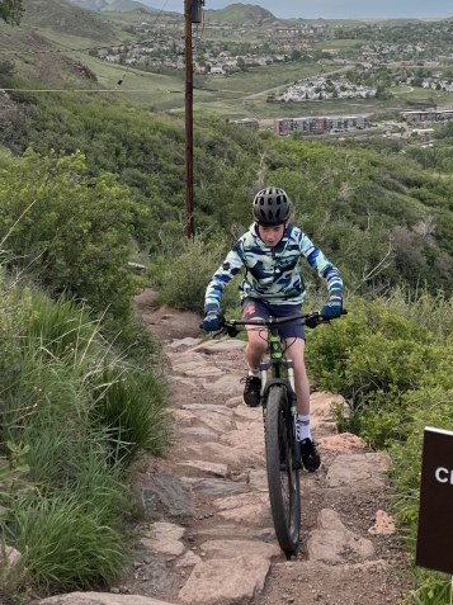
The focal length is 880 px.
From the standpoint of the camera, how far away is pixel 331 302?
16.8 feet

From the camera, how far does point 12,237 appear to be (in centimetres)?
745

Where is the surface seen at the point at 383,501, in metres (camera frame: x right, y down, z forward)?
(1.02, 1.28, 5.86)

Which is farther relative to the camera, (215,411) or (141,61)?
(141,61)

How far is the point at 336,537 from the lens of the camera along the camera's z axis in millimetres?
5326

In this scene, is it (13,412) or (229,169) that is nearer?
(13,412)

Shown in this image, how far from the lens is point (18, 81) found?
3952 centimetres

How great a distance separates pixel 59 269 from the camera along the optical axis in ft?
24.6

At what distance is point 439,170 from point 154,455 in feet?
184

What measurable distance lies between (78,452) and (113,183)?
403 centimetres

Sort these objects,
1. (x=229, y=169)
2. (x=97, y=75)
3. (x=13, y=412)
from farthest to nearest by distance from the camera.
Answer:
(x=97, y=75), (x=229, y=169), (x=13, y=412)

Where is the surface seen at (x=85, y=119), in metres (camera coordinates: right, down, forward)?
(-5.92, -7.69, 36.55)

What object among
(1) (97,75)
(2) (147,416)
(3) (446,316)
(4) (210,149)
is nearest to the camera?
(2) (147,416)

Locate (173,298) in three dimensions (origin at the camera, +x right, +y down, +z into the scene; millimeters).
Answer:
(-812, -73, 13501)

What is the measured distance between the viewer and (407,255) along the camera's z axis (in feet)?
106

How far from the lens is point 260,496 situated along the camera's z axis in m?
6.06

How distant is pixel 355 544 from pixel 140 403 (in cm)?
159

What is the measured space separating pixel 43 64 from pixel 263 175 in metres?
24.9

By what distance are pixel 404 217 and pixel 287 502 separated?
31617 millimetres

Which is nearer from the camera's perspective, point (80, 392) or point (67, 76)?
point (80, 392)

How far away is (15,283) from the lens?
6.08 meters

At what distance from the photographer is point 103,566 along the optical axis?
14.5 ft

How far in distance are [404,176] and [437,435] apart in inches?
1696
